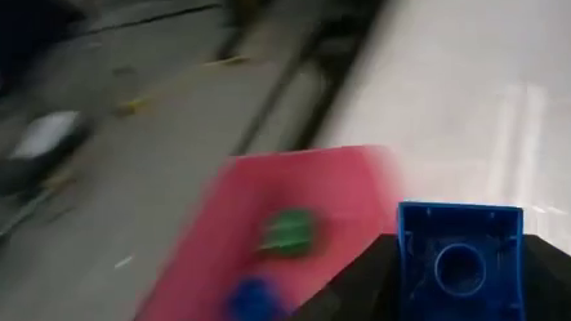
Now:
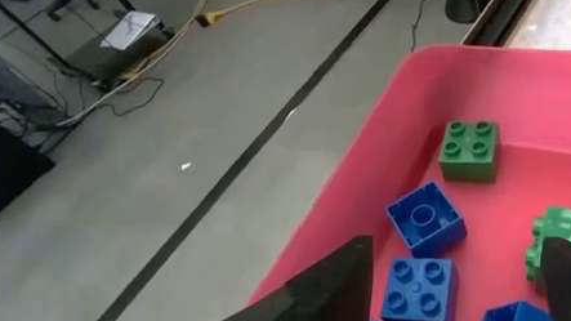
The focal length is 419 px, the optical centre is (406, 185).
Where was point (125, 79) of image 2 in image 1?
[45, 186]
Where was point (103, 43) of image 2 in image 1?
[15, 154]
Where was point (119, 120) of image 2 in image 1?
[48, 227]
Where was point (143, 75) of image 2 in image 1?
[65, 178]
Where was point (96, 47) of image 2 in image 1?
[9, 158]
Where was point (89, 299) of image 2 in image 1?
out of view
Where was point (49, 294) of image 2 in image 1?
out of view
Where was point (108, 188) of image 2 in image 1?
[42, 303]
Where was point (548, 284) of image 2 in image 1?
on the gripper
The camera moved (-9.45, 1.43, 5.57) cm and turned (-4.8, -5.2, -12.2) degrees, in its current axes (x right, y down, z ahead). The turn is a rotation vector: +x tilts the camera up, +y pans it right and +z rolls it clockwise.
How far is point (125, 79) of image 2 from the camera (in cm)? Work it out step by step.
Same point in image 1: (45, 186)
Lens distortion: too large to triangulate
Depth by eye ~ 237.5 cm
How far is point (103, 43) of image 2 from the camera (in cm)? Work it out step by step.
Same point in image 1: (15, 154)
Lens distortion: too large to triangulate
Depth by eye ~ 248.1 cm
